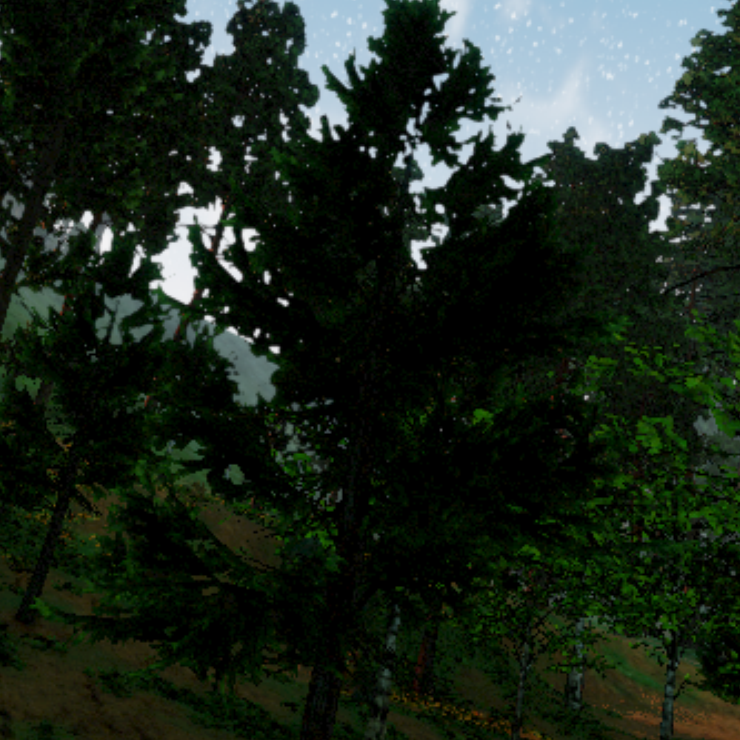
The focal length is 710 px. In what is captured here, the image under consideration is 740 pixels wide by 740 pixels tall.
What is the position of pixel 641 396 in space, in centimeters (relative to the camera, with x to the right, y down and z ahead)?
(2070, 162, 6201)

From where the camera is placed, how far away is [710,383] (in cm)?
1827

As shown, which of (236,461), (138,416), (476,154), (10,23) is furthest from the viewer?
(10,23)

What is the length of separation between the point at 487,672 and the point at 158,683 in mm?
17617

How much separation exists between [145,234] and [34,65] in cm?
1183

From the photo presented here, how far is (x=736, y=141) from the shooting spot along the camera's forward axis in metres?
52.9

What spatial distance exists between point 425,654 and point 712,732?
58.1ft

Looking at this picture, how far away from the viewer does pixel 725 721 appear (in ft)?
129

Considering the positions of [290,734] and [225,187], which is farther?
[225,187]

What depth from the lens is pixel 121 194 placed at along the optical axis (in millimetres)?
28847

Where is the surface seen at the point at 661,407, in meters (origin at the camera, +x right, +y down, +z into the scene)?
(21.34, 2.38, 59.81)

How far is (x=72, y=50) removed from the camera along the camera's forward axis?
29.0m

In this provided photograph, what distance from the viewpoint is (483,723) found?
2357 centimetres

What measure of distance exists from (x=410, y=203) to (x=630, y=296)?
180ft

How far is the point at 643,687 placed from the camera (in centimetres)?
4084

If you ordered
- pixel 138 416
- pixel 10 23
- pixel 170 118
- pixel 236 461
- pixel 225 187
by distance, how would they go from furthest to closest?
pixel 225 187 > pixel 170 118 > pixel 10 23 > pixel 138 416 > pixel 236 461

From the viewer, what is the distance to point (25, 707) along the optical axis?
10.4 metres

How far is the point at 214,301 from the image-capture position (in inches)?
282

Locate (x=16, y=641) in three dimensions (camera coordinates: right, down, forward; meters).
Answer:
(-6.98, 5.28, 13.47)

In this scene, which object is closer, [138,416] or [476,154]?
[476,154]

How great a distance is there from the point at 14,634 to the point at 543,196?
13.4m

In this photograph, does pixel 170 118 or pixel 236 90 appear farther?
pixel 236 90

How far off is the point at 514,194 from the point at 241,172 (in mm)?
32928
